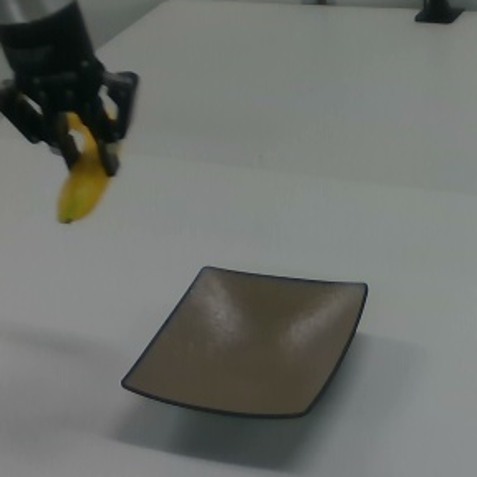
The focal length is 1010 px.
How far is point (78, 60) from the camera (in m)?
0.87
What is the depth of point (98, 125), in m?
0.92
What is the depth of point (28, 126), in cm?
93.0
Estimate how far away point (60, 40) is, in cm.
84.8
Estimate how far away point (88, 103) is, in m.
0.91
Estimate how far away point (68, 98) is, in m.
0.89
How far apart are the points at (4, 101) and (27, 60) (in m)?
0.08
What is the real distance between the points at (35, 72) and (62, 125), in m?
0.10
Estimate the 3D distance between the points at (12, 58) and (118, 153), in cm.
14.1
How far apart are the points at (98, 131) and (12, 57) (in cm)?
10.6
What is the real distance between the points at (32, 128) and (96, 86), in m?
0.08
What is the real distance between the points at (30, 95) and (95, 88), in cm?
6.3
